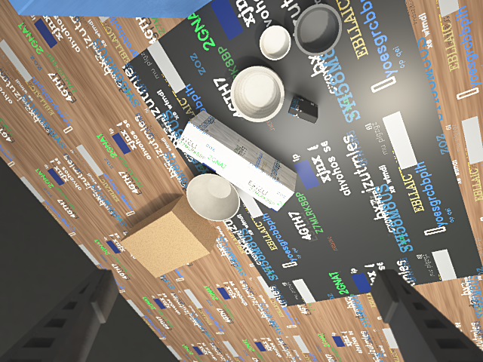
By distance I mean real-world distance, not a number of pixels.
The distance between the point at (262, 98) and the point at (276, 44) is 68 mm.
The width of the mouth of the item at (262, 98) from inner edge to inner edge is 60 mm.
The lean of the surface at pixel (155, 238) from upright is 90 degrees.
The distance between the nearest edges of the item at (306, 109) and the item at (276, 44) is 51 mm.
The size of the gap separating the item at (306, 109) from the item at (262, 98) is 9 mm.
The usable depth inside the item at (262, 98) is 26 mm.
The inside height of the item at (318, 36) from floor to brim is 29 mm.
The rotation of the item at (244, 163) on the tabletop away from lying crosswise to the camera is 31 degrees.
